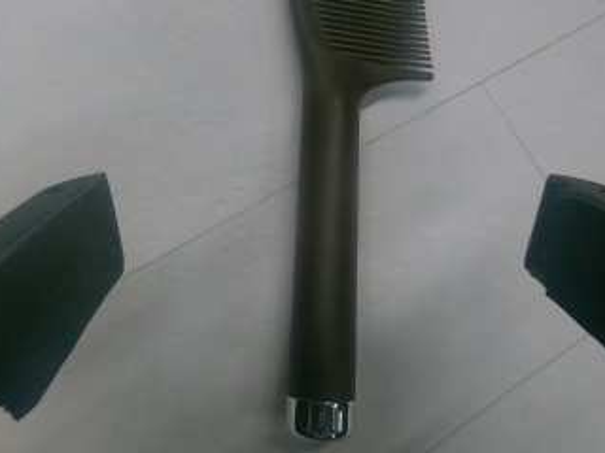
Query: For this image, determine the depth of the black comb at pixel (326, 218). I need it in centimetres.
Result: 12.6 cm.
Query: What is the distance between the camera and the spot at pixel (416, 253)? I need it in centimetres.
Result: Maybe 13.7 cm.
Query: How far does the camera sit from the spot at pixel (413, 176)? I need it in centimetres.
Result: It's about 14.2 cm away.
Query: please estimate depth for the spot at pixel (500, 338)
I need it in centimetres.
Result: The spot at pixel (500, 338) sits about 13.5 cm away.
Query: how far is it the spot at pixel (500, 338) to the black comb at pixel (326, 218)
I need it in centimetres.
Result: Straight line: 7.1 cm.
Query: Which of the spot at pixel (331, 338) and the spot at pixel (477, 97) is the camera farther from?
Result: It's the spot at pixel (477, 97).
